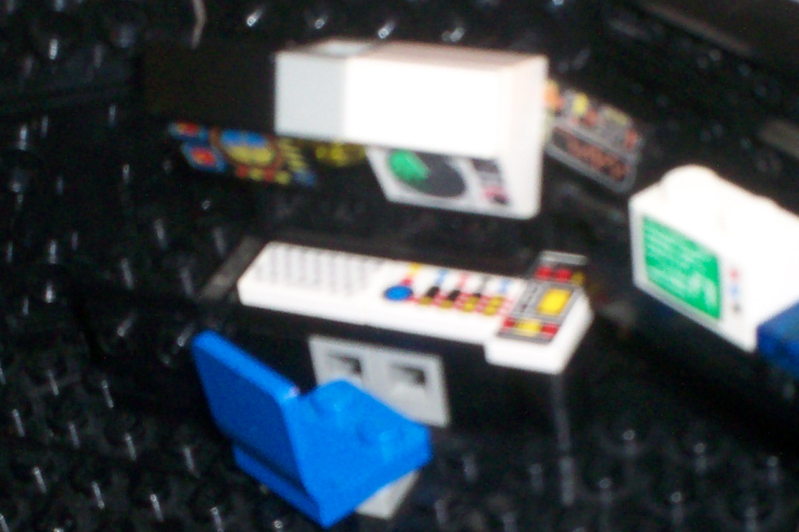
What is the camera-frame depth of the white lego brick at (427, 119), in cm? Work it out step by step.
Edge pixels: (274, 109), (544, 139)
Real span across the line of sight ≈ 2.7 cm
Span in the image = √((544 - 274)² + (139 - 109)²) = 272 px
Focal length ≈ 1920 px
Depth = focal length × real span / span in the image = 1920 × 2.7 / 272 = 19.1 cm
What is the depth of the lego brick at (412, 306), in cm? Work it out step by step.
Edge pixels: (243, 271), (587, 329)
Real span across the line of sight ≈ 3.9 cm
Span in the image = √((587 - 243)² + (329 - 271)²) = 349 px
Depth = focal length × real span / span in the image = 1920 × 3.9 / 349 = 21.5 cm
